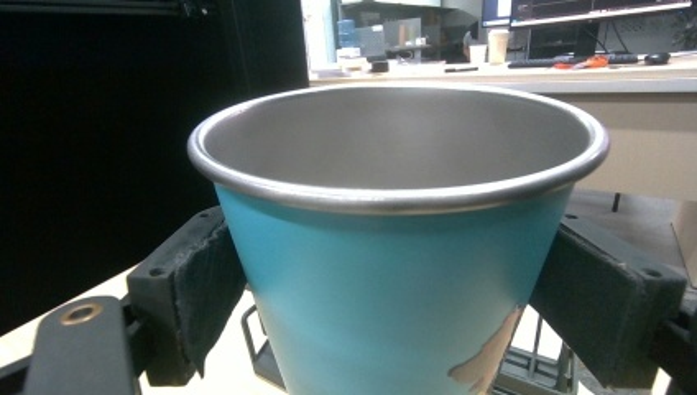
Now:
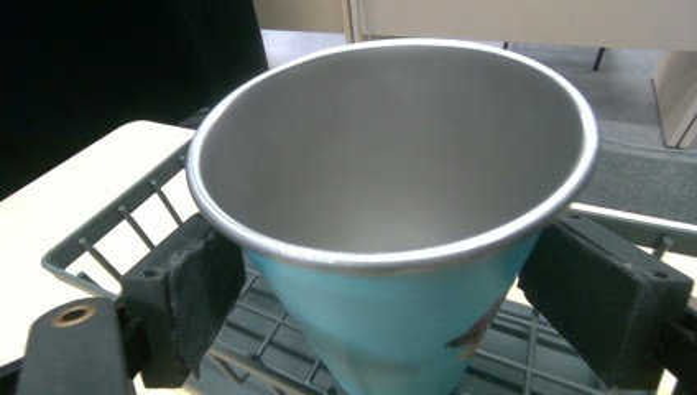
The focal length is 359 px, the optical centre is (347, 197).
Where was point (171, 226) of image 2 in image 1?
hidden
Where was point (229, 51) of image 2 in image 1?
hidden
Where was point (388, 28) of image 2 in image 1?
hidden
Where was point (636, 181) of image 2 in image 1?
hidden
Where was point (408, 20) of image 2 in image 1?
hidden
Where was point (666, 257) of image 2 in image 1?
hidden
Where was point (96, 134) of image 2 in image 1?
[169, 229]
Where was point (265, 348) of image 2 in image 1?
hidden
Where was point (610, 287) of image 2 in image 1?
on the gripper
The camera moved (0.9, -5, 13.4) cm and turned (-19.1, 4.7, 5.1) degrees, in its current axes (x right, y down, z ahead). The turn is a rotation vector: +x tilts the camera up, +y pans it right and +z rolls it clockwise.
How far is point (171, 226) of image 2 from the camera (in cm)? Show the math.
In image 1: hidden, so can't triangulate
Depth: about 30.1 cm
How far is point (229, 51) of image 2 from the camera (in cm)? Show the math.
In image 1: hidden, so can't triangulate
Depth: about 130.7 cm
